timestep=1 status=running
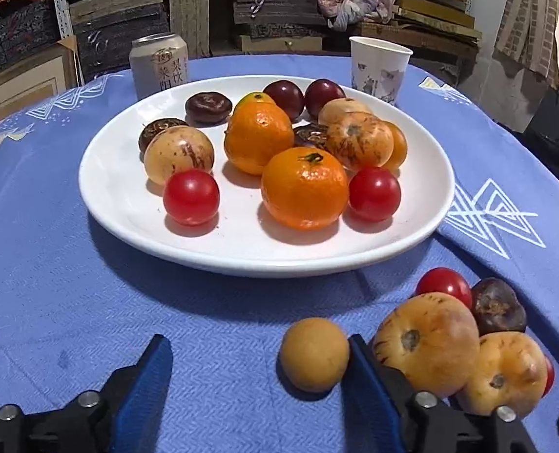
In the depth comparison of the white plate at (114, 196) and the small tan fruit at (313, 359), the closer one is the small tan fruit.
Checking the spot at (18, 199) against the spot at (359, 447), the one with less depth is the spot at (359, 447).
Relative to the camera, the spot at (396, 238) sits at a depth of 12.8 centimetres.
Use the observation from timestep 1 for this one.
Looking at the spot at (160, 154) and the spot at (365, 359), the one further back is the spot at (160, 154).
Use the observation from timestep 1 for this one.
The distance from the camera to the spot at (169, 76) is 27.6 centimetres.
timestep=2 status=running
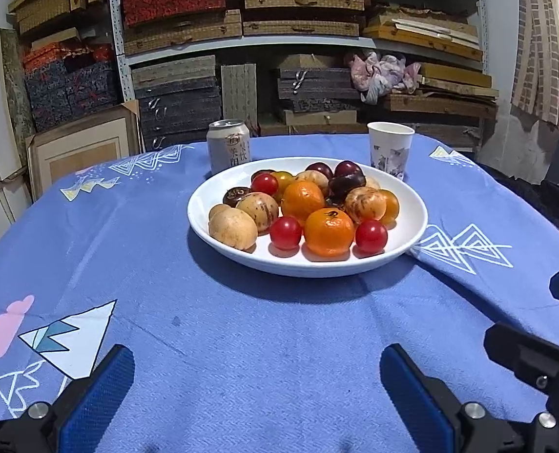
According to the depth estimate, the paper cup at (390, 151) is 41.3 centimetres from the camera.
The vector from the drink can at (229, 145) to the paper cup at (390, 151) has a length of 23.4 centimetres.
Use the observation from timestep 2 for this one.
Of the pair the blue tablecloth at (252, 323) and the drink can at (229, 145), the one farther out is the drink can.
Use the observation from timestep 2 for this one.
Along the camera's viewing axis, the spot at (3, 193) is 97.9 centimetres out.
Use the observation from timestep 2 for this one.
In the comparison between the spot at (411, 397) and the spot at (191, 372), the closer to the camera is the spot at (411, 397).
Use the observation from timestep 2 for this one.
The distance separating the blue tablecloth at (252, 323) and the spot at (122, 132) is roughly 128.1 centimetres.
